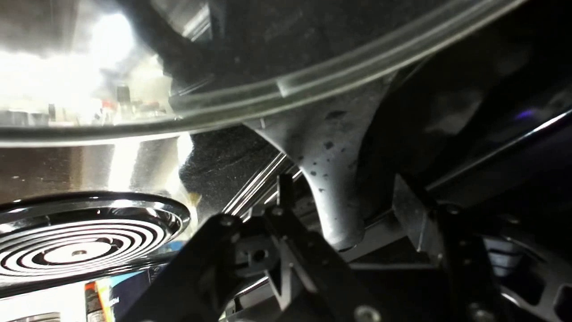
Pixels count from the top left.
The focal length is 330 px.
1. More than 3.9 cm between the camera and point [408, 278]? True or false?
true
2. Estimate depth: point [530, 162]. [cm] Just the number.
18.3
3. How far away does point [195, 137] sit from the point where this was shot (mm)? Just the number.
254
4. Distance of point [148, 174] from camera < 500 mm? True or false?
true
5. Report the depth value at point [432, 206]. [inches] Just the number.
5.3
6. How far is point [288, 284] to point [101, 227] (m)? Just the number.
0.284
